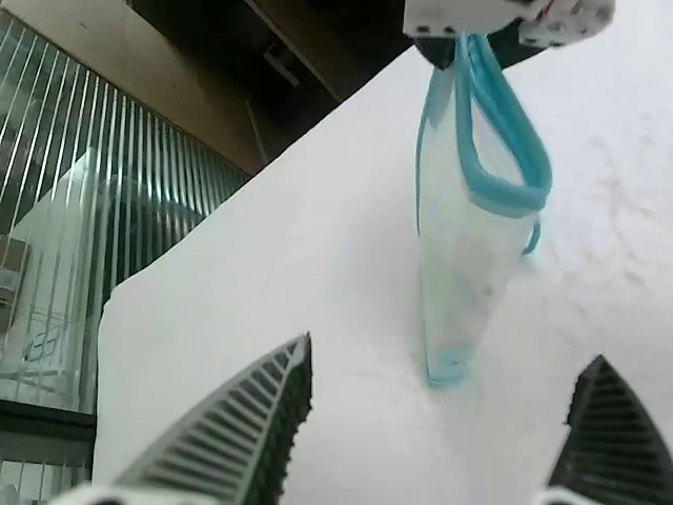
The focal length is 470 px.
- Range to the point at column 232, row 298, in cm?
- 52.7 centimeters.
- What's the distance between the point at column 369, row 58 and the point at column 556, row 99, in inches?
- 49.4 inches.
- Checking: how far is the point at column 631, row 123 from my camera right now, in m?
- 0.341 meters.
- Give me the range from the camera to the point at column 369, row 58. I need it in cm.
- 153.4 centimeters.
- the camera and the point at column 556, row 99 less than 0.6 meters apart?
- Yes.
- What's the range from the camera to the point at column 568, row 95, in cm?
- 38.2 centimeters.
